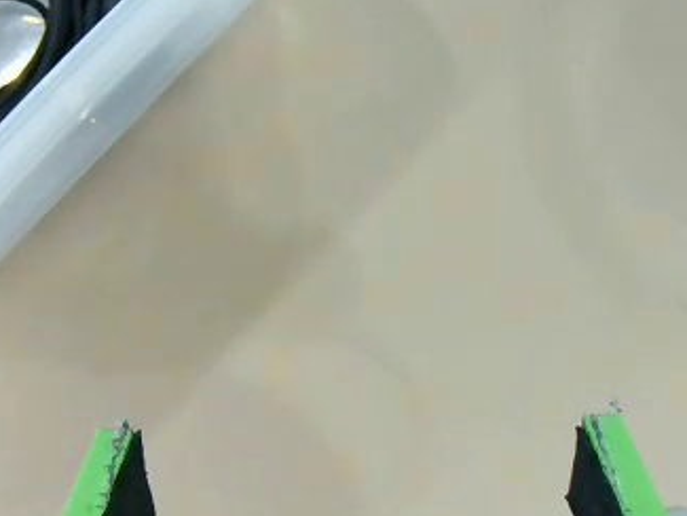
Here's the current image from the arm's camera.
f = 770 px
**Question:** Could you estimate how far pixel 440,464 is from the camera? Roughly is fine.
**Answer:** approx. 0.35 m

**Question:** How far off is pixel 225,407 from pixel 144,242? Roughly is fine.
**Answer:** approx. 0.09 m

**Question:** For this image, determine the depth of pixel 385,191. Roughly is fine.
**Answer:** approx. 0.36 m

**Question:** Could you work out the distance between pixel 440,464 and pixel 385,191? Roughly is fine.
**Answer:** approx. 0.13 m

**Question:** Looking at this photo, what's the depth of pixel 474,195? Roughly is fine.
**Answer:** approx. 0.36 m

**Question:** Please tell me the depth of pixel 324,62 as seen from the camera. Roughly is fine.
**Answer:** approx. 0.36 m

